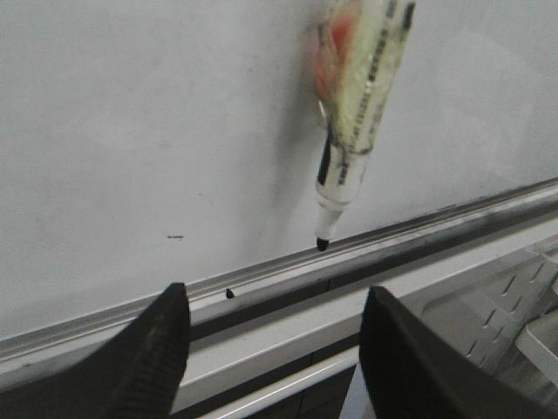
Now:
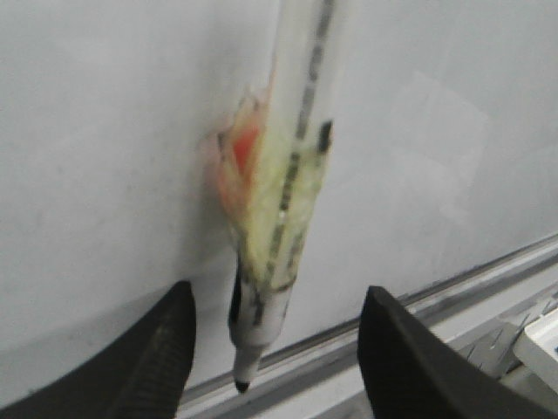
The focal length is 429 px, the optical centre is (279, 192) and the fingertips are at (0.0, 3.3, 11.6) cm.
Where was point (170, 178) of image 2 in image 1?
[278, 65]
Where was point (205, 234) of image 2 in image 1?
[299, 118]
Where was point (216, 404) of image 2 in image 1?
[293, 277]
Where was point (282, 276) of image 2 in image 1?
[365, 141]
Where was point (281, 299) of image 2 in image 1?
[361, 162]
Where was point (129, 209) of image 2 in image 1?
[249, 87]
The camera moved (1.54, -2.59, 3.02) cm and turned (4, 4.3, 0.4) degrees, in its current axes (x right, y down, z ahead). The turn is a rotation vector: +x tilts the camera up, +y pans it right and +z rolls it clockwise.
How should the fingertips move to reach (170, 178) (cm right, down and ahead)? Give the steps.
Same point in image 1: (278, 65)
Lens distortion: small
With the camera's turn undone = (278, 65) rotated by (-4, -4.3, -0.4) degrees = (245, 97)
Parallax in y = 97 - 178 = -81 px
Pixels from centre = 97 - 192 = -95 px
Depth = (focal length * move down - pixels from centre * move ahead) / parallax = (429 * (-2.59) - (-95) * 3.02) / (-81) = (-1111.11 - (-286.9)) / (-81) = -824.21 / (-81) = 10.2 cm
Right of the camera = (x - centre x) * depth / focal length = (170 - 279) * 10.2 / 429 = -2.6 cm
Down from the camera = (y - centre y) * depth / focal length = (178 - 192) * 10.2 / 429 = -0.3 cm
From the fingertips = (right, down, depth) - fingertips = (-2.6, -0.3, 10.2) - (0.0, 3.3, 11.6) = (-2.6, -3.6, -1.4) cm
Would closing now pinch that exact spot? no
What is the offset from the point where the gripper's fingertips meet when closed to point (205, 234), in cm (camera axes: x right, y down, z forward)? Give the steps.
Same point in image 1: (299, 118)
Lens distortion: small
With the camera's turn undone = (299, 118) rotated by (-4, -4.3, -0.4) degrees = (266, 149)
Parallax in y = 149 - 234 = -85 px
Pixels from centre = 149 - 192 = -43 px
Depth = (focal length * move down - pixels from centre * move ahead) / parallax = (429 * (-2.59) - (-43) * 3.02) / (-85) = (-1111.11 - (-129.86)) / (-85) = -981.25 / (-85) = 11.5 cm
Right of the camera = (x - centre x) * depth / focal length = (205 - 279) * 11.5 / 429 = -2.0 cm
Down from the camera = (y - centre y) * depth / focal length = (234 - 192) * 11.5 / 429 = 1.1 cm
From the fingertips = (right, down, depth) - fingertips = (-2.0, 1.1, 11.5) - (0.0, 3.3, 11.6) = (-2.0, -2.2, -0.1) cm
Would closing now pinch that exact spot? no
